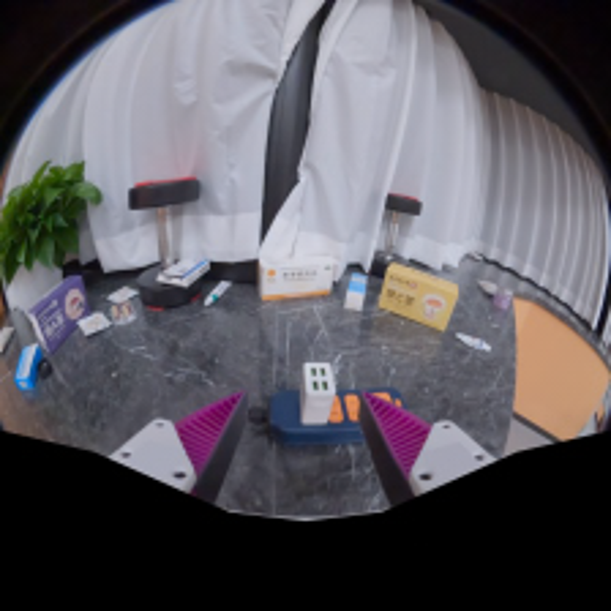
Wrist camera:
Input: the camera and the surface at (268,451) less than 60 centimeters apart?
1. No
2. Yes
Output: 2
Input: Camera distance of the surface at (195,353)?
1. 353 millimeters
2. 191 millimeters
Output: 1
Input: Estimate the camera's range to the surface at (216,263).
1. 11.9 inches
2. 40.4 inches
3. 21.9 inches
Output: 3
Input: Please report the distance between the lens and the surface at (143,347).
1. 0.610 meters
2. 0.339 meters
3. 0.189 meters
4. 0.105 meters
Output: 2
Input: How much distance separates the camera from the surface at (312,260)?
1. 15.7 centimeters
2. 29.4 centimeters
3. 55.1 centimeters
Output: 3
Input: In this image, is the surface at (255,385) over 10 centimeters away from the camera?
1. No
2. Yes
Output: 2
